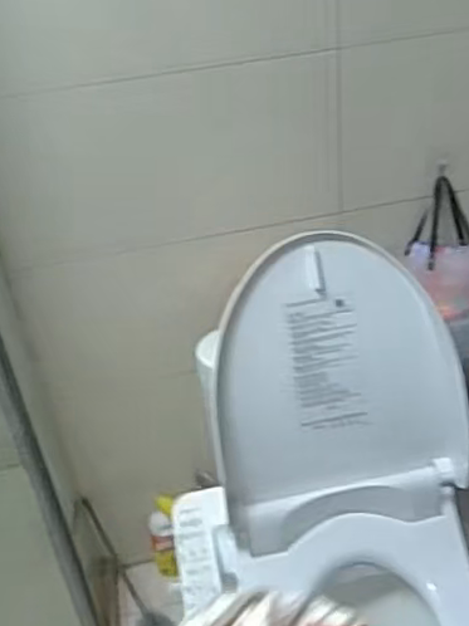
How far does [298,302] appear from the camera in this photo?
1.181 m

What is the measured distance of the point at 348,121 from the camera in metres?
1.241

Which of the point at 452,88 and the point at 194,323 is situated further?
the point at 194,323

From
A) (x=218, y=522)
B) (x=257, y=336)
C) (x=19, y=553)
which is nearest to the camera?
(x=257, y=336)

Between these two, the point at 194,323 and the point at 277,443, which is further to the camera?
the point at 194,323

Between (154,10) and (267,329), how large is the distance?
554 mm

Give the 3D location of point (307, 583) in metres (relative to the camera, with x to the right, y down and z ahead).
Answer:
(0.123, 0.444, 1.303)

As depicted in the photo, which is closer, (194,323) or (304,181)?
(304,181)

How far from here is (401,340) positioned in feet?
3.963

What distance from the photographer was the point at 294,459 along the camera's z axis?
1268 millimetres

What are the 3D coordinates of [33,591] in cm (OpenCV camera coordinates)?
(-49.5, 68.3, 198.0)

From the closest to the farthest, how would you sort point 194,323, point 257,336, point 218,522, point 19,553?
point 257,336, point 218,522, point 194,323, point 19,553

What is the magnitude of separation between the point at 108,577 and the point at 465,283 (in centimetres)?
101.5

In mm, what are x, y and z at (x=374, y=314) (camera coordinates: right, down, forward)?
(221, 1, 1195)

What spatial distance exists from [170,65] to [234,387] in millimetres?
553

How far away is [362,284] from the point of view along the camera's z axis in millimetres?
1178

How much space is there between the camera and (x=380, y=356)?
122.2 cm

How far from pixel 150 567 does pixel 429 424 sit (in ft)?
2.915

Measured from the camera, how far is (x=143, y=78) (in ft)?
4.250

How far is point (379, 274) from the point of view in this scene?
1174 mm

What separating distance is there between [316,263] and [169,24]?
0.470 meters

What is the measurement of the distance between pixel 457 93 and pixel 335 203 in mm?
285

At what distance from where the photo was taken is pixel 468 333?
1458 millimetres
